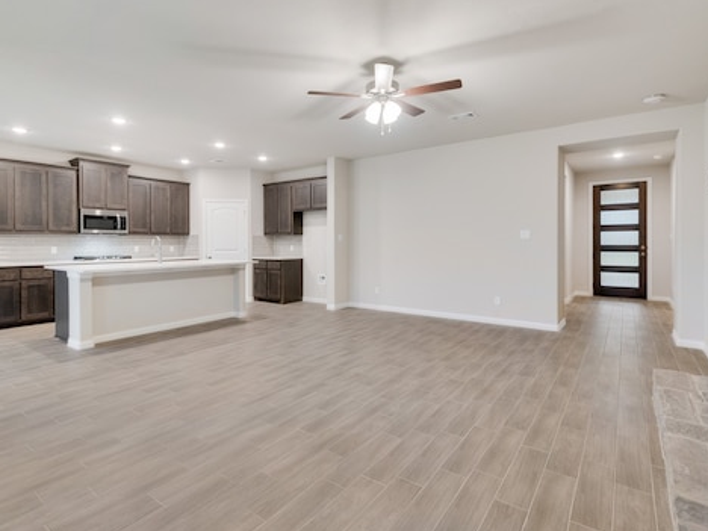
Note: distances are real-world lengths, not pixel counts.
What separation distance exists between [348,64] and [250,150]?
356cm

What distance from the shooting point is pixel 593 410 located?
3010mm

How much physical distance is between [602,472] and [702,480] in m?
0.40

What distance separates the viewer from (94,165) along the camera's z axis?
605cm

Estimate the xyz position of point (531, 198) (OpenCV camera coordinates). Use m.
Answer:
(2.42, -0.94, 5.46)

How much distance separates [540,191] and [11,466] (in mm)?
5925

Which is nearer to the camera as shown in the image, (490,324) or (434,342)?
(434,342)

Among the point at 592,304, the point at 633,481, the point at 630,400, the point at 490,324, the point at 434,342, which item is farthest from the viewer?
the point at 592,304

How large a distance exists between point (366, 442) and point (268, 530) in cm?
88

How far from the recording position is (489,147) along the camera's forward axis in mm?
5732

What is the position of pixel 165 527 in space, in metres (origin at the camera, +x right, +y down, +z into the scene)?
(-0.83, 1.14, 1.70)

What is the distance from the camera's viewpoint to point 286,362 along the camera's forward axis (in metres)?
3.96

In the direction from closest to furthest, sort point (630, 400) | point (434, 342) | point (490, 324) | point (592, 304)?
1. point (630, 400)
2. point (434, 342)
3. point (490, 324)
4. point (592, 304)

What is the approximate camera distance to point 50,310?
18.0 feet

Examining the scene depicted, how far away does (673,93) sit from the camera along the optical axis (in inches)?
159

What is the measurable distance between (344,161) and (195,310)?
3685 millimetres

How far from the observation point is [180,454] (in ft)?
7.42

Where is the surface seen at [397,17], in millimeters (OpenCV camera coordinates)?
(277, -1645, 2475)

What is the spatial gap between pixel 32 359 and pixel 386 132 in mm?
4900

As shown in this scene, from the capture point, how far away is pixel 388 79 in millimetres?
3153

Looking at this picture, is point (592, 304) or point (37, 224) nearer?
point (37, 224)

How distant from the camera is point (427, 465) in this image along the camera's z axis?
2261 mm

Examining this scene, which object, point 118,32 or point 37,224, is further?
point 37,224
